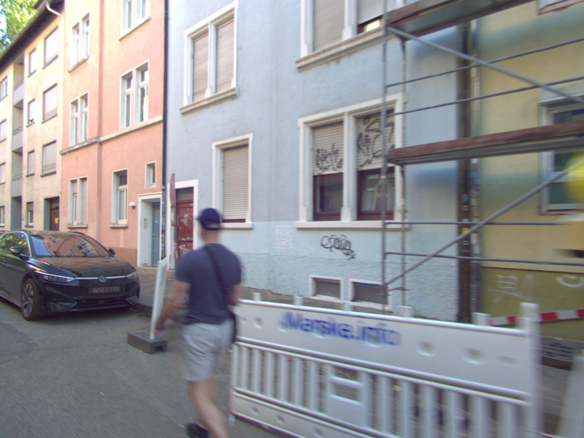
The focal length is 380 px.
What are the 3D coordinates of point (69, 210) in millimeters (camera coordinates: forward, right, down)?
(15781, -9736, -360)

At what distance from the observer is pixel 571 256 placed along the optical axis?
172 inches

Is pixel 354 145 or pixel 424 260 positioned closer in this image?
pixel 424 260

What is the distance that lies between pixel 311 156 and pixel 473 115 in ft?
9.83

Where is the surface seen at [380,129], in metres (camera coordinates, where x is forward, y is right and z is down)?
(6.95, 1.58, -1.56)

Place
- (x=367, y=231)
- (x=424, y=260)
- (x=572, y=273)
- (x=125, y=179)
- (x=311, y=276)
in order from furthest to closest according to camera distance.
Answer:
(x=125, y=179)
(x=311, y=276)
(x=367, y=231)
(x=424, y=260)
(x=572, y=273)

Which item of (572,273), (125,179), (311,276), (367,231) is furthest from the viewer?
(125,179)

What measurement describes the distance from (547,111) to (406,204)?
2214 mm

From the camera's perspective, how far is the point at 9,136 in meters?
22.5

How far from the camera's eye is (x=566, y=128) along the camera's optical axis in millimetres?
4560

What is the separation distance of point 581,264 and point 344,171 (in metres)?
4.11

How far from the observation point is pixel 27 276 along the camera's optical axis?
6325 millimetres

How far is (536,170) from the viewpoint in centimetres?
550

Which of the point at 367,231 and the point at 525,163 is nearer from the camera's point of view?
the point at 525,163

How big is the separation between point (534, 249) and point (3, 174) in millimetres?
28964

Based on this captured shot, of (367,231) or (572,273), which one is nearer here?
(572,273)

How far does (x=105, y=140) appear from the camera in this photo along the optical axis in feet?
45.3

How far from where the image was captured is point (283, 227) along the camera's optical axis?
8131mm

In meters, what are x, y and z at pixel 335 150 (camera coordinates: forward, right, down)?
(7.56, 0.86, -1.31)

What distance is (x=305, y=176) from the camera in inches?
308

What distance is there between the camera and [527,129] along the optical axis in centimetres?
475

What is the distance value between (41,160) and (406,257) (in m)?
19.6

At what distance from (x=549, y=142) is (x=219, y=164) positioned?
7.02m
